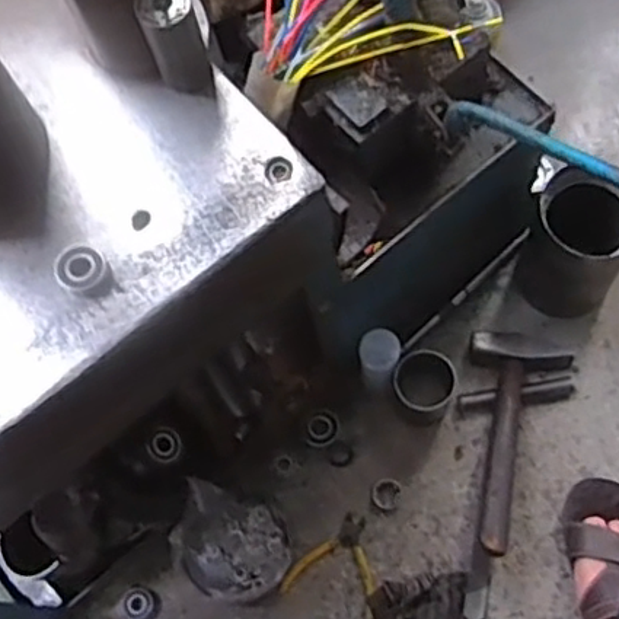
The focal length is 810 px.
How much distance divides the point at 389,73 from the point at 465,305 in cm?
36.7

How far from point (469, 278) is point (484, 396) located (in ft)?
0.495

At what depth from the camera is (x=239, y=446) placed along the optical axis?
0.924 meters

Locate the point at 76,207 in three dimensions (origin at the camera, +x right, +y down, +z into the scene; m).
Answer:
(-0.164, -0.071, 0.608)

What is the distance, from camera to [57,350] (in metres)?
0.571

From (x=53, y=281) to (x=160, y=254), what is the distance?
7.6cm

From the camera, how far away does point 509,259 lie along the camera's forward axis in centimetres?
103.1

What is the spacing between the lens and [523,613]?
2.876 feet

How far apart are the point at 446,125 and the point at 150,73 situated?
9.67 inches

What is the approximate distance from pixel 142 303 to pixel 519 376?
540 mm

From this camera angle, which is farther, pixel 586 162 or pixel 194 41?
pixel 194 41

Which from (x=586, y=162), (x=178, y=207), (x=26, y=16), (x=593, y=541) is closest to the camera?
(x=586, y=162)

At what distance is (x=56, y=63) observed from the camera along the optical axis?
0.651 metres

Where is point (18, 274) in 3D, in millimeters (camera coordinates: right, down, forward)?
(-200, -22, 594)

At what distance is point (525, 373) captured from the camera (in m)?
0.962

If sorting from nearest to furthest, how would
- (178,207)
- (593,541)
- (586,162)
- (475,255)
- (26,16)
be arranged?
(586,162) < (178,207) < (26,16) < (593,541) < (475,255)

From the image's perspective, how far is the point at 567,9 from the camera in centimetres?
116.5

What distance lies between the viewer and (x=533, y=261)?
3.236ft

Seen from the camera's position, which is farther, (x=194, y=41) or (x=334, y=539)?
(x=334, y=539)

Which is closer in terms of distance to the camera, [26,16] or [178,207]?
[178,207]

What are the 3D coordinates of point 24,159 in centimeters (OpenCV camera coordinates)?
(-19.5, -10.2, 59.9)

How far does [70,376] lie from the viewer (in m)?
0.564

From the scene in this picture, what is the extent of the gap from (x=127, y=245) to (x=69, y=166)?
0.080m
